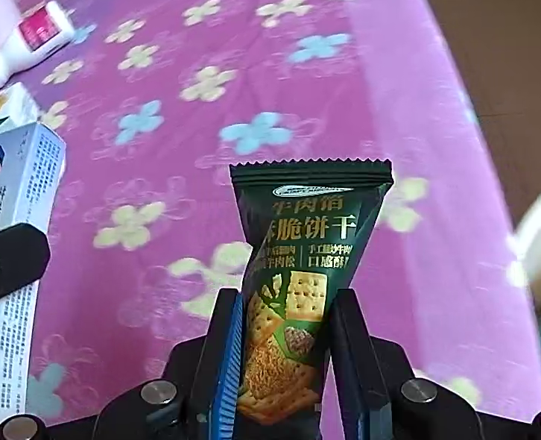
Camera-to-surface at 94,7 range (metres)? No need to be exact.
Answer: 0.48 m
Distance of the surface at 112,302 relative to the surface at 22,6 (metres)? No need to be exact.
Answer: 0.59 m
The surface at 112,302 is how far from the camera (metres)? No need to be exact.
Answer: 0.23 m
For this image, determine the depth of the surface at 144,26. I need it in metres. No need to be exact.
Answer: 0.41 m
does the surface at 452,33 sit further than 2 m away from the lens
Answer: no
